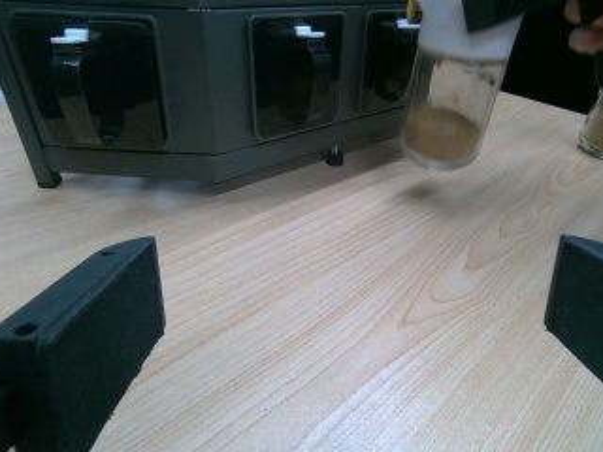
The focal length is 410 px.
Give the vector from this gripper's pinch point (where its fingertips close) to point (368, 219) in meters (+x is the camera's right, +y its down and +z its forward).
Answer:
(0.041, -0.013, 0.209)

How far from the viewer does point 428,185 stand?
381mm

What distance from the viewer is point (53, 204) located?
0.303m

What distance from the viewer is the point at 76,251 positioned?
25.9 centimetres

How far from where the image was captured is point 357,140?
0.402 meters

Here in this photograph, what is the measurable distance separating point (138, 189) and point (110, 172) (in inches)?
1.09

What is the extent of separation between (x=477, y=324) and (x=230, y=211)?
0.618 feet

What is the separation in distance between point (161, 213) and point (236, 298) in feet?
0.360

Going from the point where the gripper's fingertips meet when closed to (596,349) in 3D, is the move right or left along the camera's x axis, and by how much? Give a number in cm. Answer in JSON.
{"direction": "right", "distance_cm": 4.8}

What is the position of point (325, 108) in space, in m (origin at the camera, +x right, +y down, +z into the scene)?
(0.019, -0.095, 0.329)

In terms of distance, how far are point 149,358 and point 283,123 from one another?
20.0 cm

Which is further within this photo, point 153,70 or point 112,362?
point 153,70

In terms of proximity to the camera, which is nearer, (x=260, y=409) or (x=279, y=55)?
(x=260, y=409)

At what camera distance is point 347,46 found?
0.327 m

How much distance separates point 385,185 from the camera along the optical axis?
0.374 metres

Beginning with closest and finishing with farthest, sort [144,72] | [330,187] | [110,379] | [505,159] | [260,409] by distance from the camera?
1. [110,379]
2. [260,409]
3. [144,72]
4. [330,187]
5. [505,159]

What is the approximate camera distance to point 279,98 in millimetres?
305

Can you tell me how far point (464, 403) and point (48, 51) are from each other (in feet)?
0.992

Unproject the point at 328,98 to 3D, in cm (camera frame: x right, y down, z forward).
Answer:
(2.2, -10.1, 32.6)

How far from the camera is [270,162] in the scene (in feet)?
1.103

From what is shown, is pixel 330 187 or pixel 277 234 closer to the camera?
pixel 277 234

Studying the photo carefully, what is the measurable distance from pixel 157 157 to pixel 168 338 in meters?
0.146

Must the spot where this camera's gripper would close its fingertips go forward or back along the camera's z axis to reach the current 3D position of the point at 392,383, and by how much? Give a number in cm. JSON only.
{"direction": "forward", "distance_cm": 8.1}

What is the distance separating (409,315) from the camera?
23.4cm

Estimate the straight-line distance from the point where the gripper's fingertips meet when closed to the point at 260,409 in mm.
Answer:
101

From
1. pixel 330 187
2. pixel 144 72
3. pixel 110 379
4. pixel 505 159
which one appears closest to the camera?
pixel 110 379

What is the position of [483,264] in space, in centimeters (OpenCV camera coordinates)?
(12.6, 2.7, 28.2)
